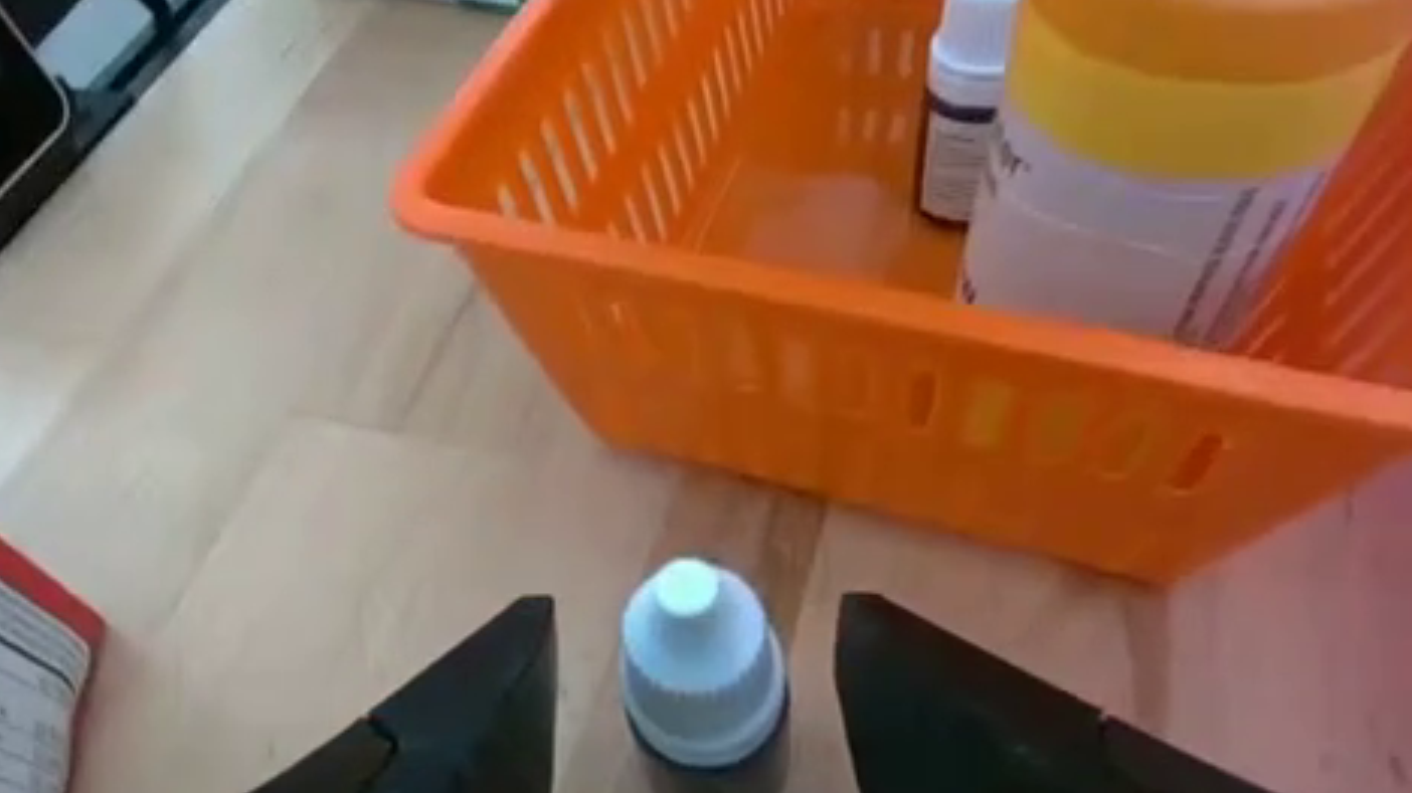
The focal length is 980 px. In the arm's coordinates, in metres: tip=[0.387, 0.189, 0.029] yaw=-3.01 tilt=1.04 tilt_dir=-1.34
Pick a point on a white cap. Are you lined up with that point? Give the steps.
White cap: at (701, 710)
Where the gripper would land, going straight down: (695, 632)
Offset right in the image ≈ 0.001 m
Offset up in the image ≈ -0.012 m
Image right, in the arm's axes = (cos(yaw), sin(yaw)) = (cos(-3.01), sin(-3.01)) = (-0.991, -0.131)
Image up, in the arm's axes = (-sin(yaw), cos(yaw)) = (0.131, -0.991)
Move = offset right × image right + offset up × image up = 0.001 × (-0.991, -0.131) + (-0.012) × (0.131, -0.991) = (-0.003, 0.012) m
Target = tip + move = (0.387, 0.189) + (-0.003, 0.012) = (0.384, 0.201) m
Distance to move = √((-0.003)² + 0.012²) = 0.012 m
Lined up (within 0.02 m)? 0.012 < 0.02, so yes
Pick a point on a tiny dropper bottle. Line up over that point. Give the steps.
Tiny dropper bottle: at (963, 82)
Where the gripper would land, going straight down: (695, 632)
Offset right in the image ≈ 0.049 m
Offset up in the image ≈ 0.090 m
Image right, in the arm's axes = (cos(yaw), sin(yaw)) = (cos(-3.01), sin(-3.01)) = (-0.991, -0.131)
Image up, in the arm's axes = (-sin(yaw), cos(yaw)) = (0.131, -0.991)
Move = offset right × image right + offset up × image up = 0.049 × (-0.991, -0.131) + 0.090 × (0.131, -0.991) = (-0.037, -0.096) m
Target = tip + move = (0.387, 0.189) + (-0.037, -0.096) = (0.350, 0.093) m
Distance to move = √((-0.037)² + (-0.096)²) = 0.103 m
Lined up before moving (within 0.02 m)? 0.103 ≥ 0.02, so no
